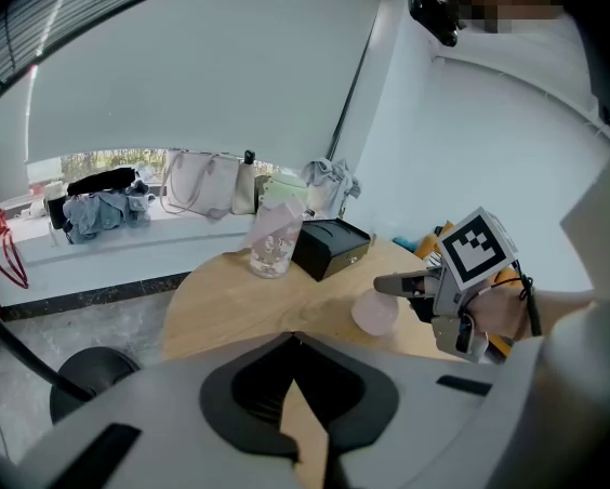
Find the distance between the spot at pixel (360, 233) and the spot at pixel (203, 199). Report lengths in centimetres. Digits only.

58.5

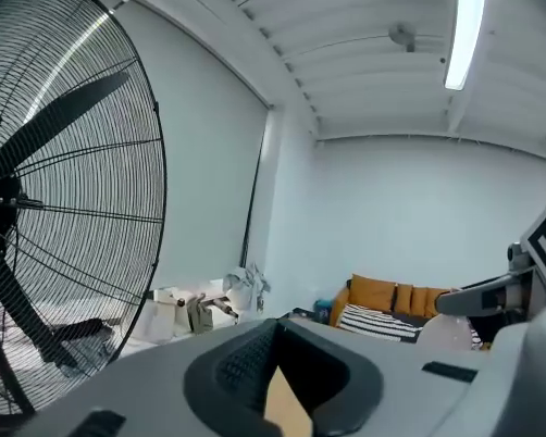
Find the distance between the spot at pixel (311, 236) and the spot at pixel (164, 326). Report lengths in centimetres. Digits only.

198.9

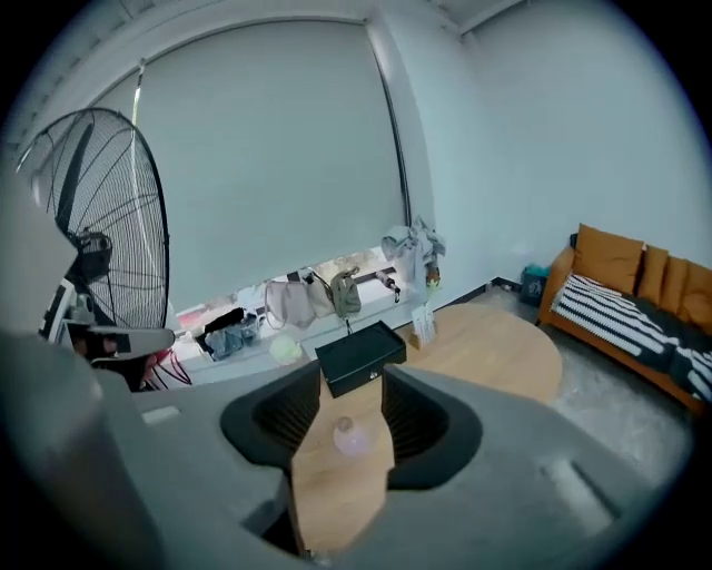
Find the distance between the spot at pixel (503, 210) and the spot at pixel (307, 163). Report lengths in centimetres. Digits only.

167.1

